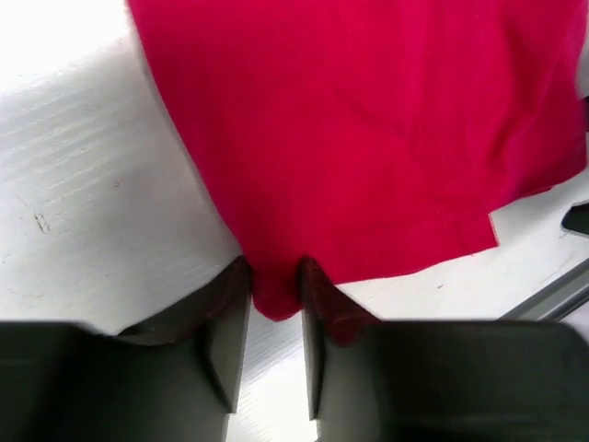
camera range to the red t-shirt at (369, 121) (mm)	139
further back: the spot at (179, 129) or the spot at (352, 207)	spot at (352, 207)
range the red t-shirt at (369, 121) to the spot at (65, 233) (mm)	115
3D distance between the spot at (249, 74) and the spot at (352, 207) (mm)	68
viewer distance to the spot at (249, 74) (mm)	116
the spot at (445, 98) observed depth (mm)	151
